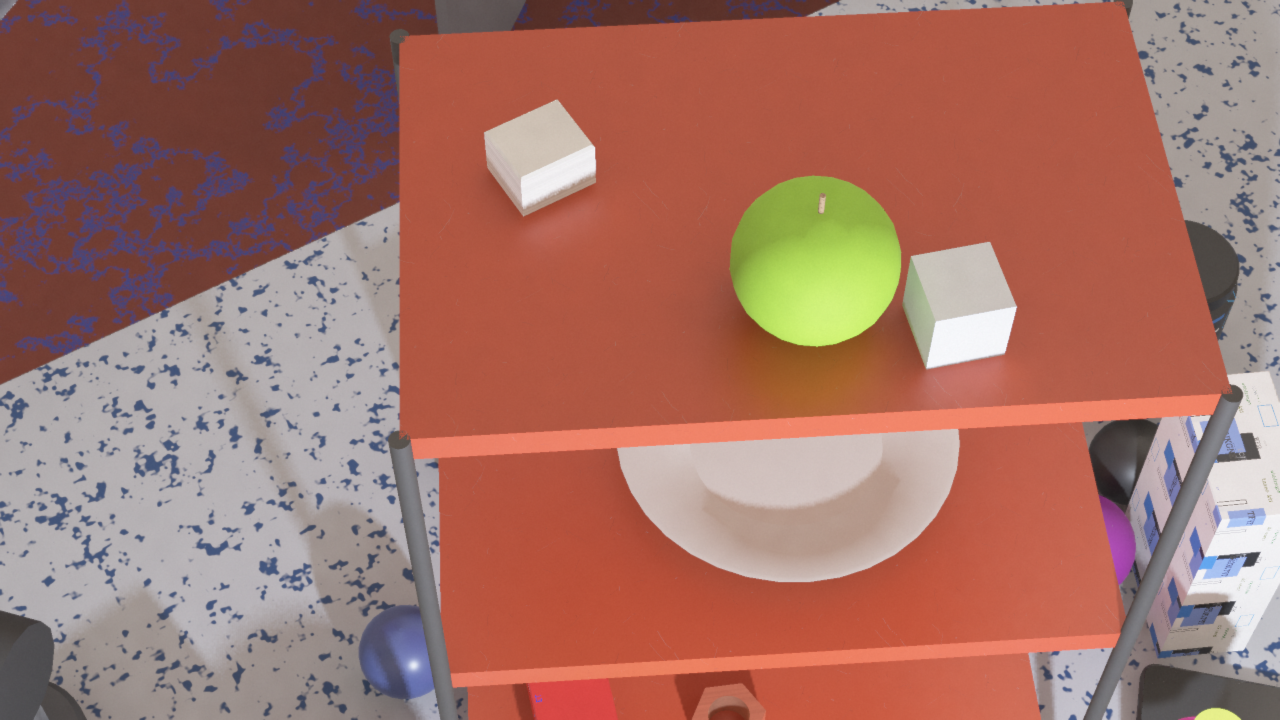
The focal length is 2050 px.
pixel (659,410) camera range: 84.0 cm
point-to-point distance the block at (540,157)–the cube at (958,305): 19.2 cm
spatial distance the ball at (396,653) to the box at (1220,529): 47.9 cm
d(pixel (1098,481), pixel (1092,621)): 29.5 cm
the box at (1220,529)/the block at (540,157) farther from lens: The box
